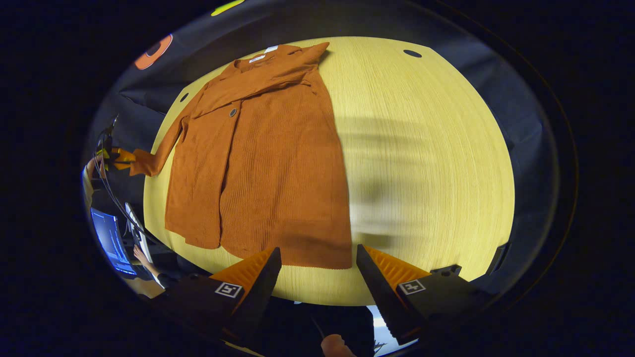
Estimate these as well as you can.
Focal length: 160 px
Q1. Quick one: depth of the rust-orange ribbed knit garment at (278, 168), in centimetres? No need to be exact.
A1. 23 centimetres.

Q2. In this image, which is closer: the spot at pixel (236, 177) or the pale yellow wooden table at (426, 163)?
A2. The pale yellow wooden table at (426, 163).

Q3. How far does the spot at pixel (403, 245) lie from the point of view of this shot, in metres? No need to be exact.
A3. 0.18 metres.

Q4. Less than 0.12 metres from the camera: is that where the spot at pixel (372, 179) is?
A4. No.

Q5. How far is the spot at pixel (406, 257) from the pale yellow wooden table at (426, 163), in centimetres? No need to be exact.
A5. 15 centimetres.

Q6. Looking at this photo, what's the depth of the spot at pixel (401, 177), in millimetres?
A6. 198 millimetres.

